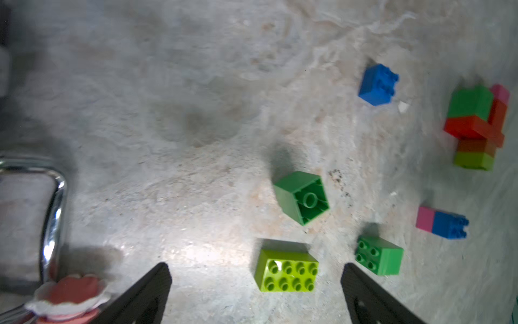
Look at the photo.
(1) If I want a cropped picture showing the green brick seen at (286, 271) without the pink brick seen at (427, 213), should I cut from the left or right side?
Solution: right
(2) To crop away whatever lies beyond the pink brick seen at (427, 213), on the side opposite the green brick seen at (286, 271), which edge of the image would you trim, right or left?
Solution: right
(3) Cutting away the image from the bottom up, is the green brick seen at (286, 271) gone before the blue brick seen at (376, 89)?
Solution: yes
